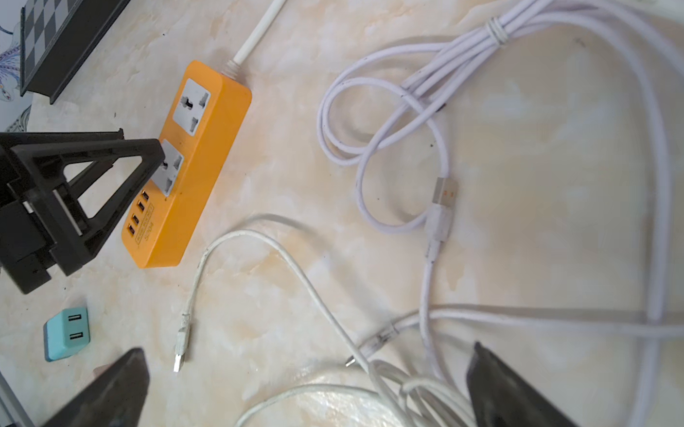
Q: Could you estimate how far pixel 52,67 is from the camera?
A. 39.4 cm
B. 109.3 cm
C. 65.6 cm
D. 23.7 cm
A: A.
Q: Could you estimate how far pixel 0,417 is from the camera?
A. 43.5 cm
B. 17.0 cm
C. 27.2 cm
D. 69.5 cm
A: A.
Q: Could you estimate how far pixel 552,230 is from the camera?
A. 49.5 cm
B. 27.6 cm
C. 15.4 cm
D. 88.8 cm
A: C.
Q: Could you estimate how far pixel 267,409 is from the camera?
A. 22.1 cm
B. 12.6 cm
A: A.
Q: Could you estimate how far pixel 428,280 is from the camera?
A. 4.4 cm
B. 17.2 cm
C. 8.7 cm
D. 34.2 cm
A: B.
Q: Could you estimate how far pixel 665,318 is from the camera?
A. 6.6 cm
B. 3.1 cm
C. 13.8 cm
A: C.
